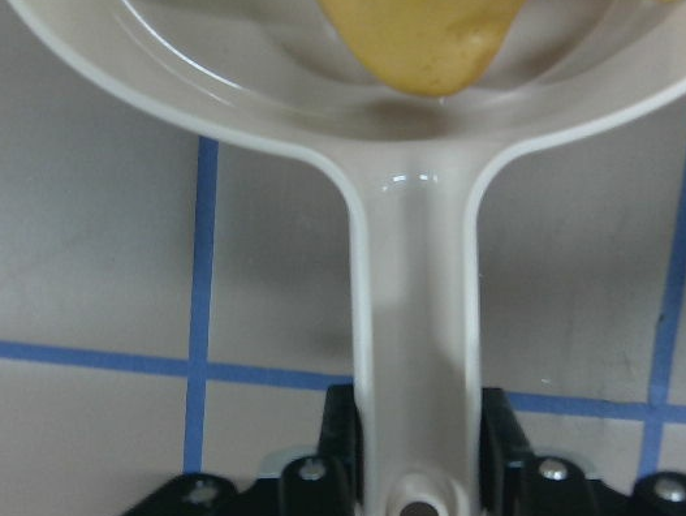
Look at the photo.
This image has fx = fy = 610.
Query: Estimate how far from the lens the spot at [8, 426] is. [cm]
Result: 32.9 cm
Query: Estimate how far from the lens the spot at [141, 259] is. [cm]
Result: 31.4 cm
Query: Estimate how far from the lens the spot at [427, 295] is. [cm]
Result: 15.0 cm
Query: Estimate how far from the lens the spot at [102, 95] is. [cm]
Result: 30.7 cm
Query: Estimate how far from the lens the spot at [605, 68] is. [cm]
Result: 18.3 cm
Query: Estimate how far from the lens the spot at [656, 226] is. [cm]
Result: 29.3 cm
